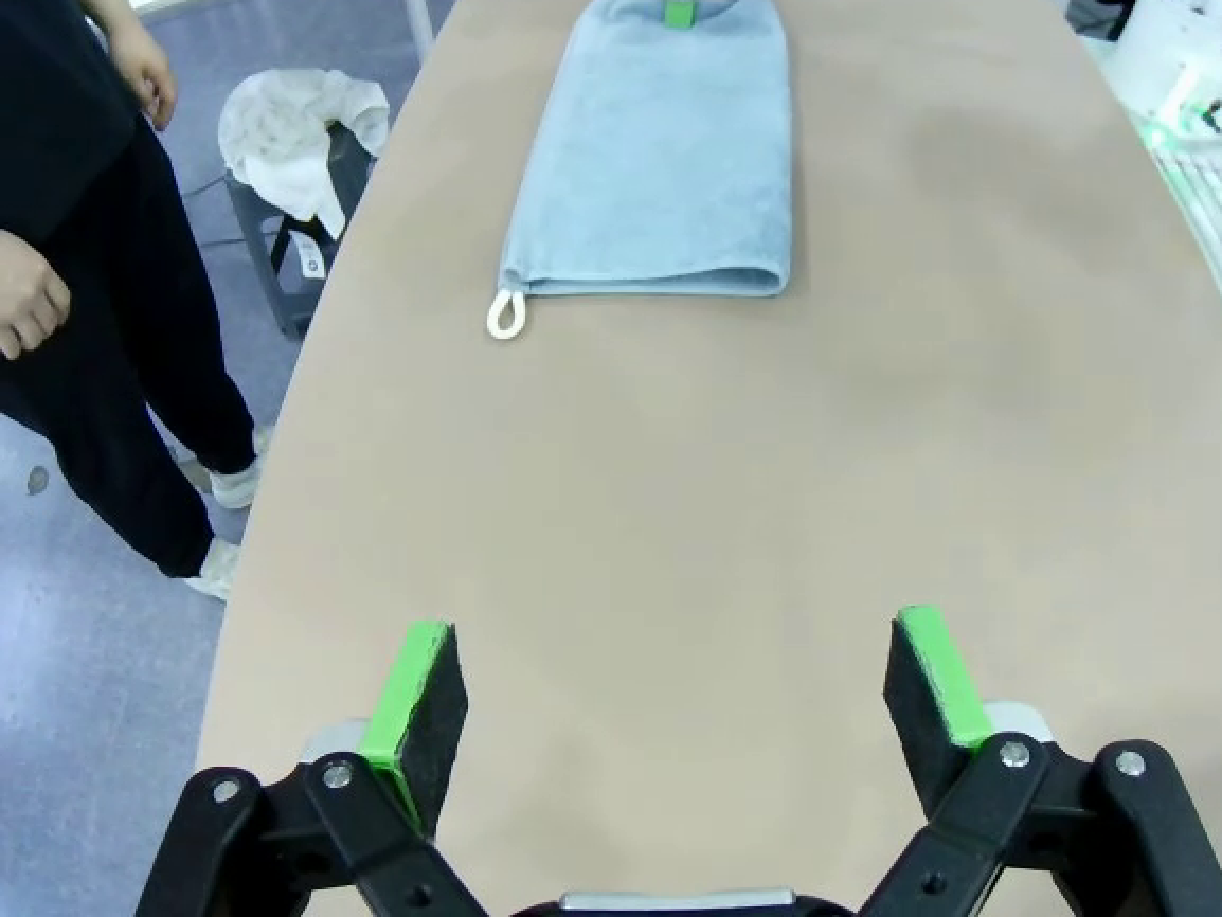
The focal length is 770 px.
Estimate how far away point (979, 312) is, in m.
0.425
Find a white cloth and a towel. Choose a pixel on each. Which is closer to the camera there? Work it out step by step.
White cloth: pixel (280, 113), depth ~ 120.0 cm
Towel: pixel (657, 181), depth ~ 48.3 cm
Compare the depths: 48.3 < 120.0
Closer: towel
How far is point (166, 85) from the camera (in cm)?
67.4
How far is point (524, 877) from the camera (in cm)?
27.5
